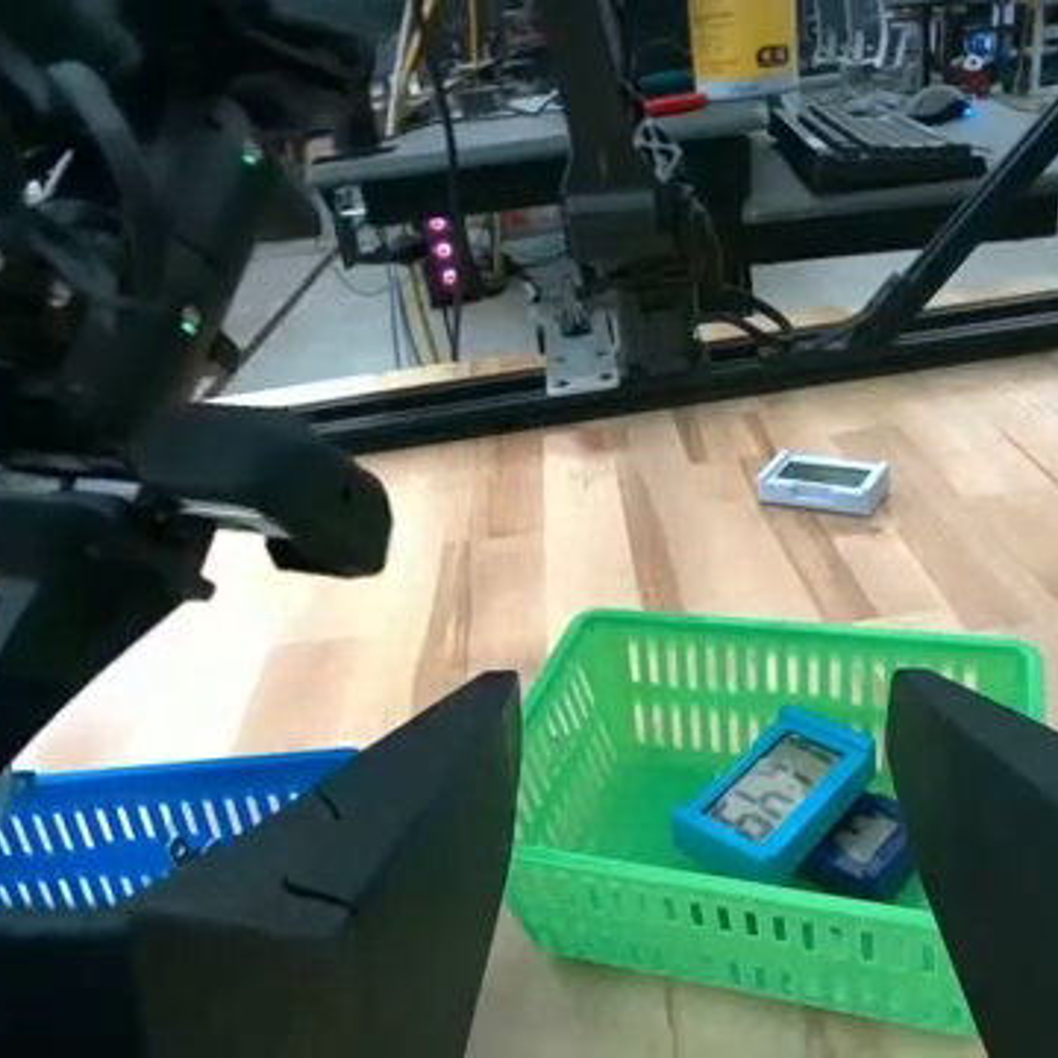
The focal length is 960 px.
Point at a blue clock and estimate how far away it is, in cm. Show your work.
Location: (765, 812)
Edges: (742, 760), (821, 839)
Size in the image = sqrt((821 - 742)^2 + (839 - 760)^2) = 112 px
Actual size: about 3.4 cm
Distance = focal length * actual size / size in the image = 960 * 3.4 / 112 = 29.1 cm
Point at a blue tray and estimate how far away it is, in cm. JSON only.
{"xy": [92, 839], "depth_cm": 29.1}
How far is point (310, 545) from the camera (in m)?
0.230
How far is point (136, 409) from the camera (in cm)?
23.4
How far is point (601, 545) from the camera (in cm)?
49.4
